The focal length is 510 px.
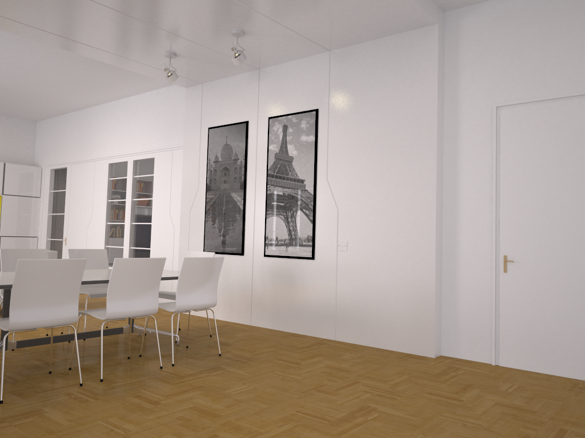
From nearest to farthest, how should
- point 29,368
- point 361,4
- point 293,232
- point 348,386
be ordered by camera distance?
point 348,386, point 29,368, point 361,4, point 293,232

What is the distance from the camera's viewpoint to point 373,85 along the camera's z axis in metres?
5.53

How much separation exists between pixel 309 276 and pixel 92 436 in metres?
3.42

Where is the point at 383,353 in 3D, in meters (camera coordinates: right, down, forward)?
(0.91, 1.45, 5.04)

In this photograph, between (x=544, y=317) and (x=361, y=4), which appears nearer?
(x=544, y=317)

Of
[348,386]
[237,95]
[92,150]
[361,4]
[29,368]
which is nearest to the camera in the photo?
[348,386]

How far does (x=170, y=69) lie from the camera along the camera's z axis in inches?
266

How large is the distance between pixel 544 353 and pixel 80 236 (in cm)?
805

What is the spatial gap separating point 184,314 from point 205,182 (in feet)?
6.21

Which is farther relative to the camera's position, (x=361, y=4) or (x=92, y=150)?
(x=92, y=150)

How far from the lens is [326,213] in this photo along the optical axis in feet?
19.1

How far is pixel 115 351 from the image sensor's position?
4.78 metres

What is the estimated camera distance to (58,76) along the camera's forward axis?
7.75 metres

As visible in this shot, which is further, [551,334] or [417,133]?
[417,133]

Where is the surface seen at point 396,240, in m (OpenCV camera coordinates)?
(1.08, 0.34, 5.23)

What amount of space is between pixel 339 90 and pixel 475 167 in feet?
5.90

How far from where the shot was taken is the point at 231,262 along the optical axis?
6.73 metres

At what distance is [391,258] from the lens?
5.26m

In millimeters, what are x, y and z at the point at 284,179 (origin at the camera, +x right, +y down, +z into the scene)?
(-102, -350, 6219)

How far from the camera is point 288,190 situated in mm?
6168

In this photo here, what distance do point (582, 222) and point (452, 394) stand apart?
1.89m

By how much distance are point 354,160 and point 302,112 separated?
3.24 feet

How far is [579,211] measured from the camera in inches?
170
